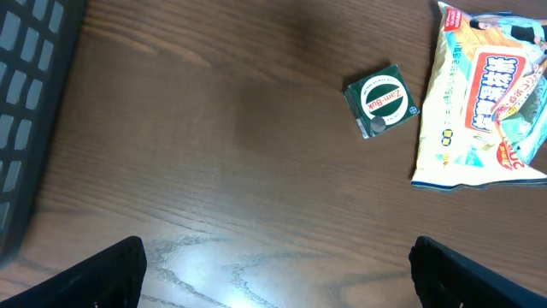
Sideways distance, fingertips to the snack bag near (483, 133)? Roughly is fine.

right by 22 centimeters

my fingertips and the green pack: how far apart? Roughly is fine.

26 centimeters

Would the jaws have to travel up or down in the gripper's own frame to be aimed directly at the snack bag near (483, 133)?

down

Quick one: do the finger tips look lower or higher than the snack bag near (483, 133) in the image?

lower

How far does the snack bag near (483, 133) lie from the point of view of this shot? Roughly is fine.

30 centimeters

